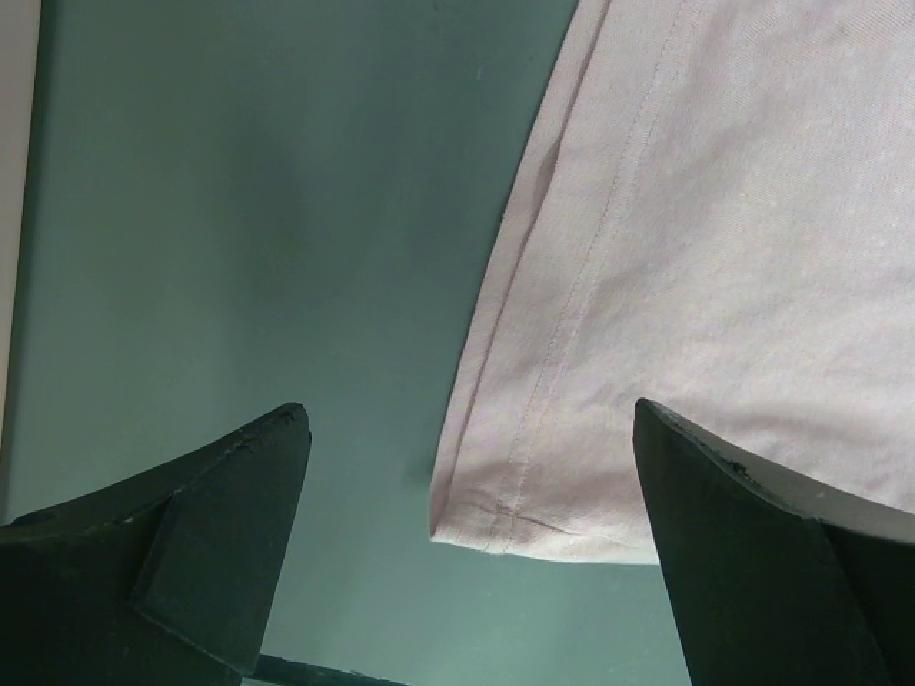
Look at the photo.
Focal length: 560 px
Check: the cloth near <704, 253> lies to the left of the end effector? No.
How deep is the cloth near <704, 253> relative to the fingertips, in the gripper's pointing direction? Still 59 millimetres.
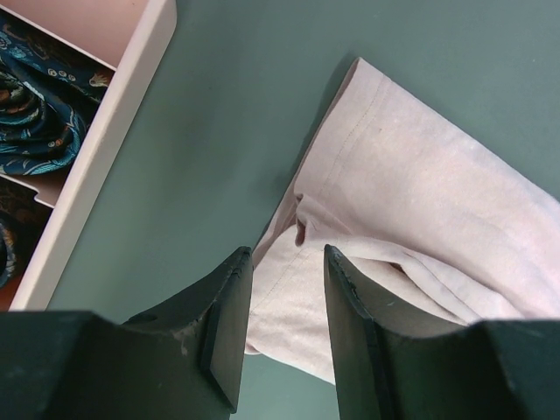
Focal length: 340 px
Check: the pale pink cloth near <394, 185> lies to the left of the end effector? No.
How deep is the pale pink cloth near <394, 185> relative to the fingertips, in the gripper's pointing direction? Still 87 millimetres.
